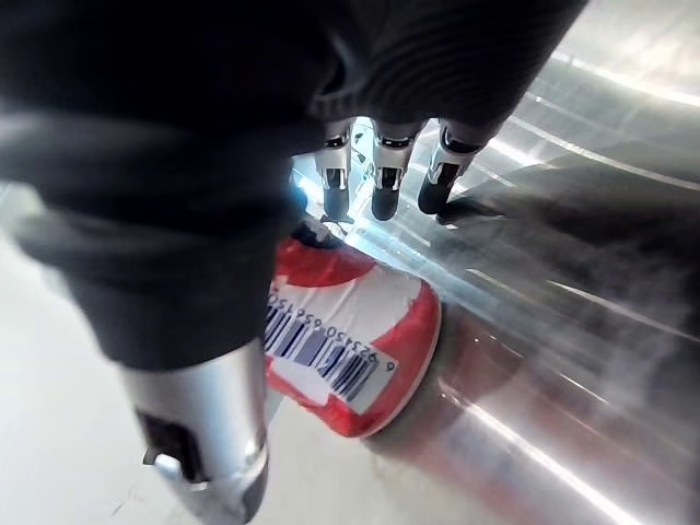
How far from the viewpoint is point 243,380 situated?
76mm

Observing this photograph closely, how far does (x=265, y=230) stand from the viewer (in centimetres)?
6.1

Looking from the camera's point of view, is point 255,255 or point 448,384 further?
point 448,384

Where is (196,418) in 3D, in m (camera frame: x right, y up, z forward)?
(-0.031, -0.031, 0.072)

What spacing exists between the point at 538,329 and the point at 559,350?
1.4 cm

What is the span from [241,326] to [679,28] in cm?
26.8

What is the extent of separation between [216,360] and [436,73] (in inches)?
2.95

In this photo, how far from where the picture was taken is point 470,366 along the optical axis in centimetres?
16.6

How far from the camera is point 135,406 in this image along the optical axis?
0.241 ft

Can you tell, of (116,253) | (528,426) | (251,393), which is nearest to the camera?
(116,253)

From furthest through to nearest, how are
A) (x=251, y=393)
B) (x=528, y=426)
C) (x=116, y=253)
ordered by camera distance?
(x=528, y=426), (x=251, y=393), (x=116, y=253)

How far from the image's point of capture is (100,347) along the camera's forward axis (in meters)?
0.07

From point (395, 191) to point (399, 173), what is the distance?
0.01 metres

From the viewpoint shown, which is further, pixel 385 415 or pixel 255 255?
pixel 385 415

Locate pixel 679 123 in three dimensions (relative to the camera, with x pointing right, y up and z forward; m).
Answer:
(0.175, 0.079, 0.167)

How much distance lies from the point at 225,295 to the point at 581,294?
170mm

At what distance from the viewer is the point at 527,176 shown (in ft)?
0.65

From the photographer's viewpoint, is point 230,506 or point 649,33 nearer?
point 230,506

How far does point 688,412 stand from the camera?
0.12 metres

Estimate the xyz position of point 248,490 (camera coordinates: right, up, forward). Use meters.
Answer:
(-0.024, -0.055, 0.086)

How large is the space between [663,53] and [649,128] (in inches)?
1.65

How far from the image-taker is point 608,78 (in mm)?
185

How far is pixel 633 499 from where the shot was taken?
121 millimetres
